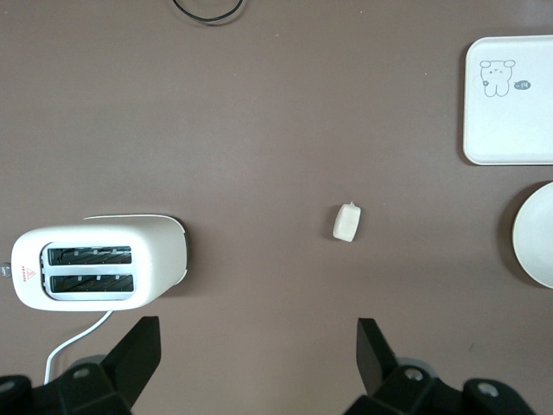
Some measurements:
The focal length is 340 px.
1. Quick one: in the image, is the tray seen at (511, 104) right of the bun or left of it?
right
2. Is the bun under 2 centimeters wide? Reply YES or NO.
NO
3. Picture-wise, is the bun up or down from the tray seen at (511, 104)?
down
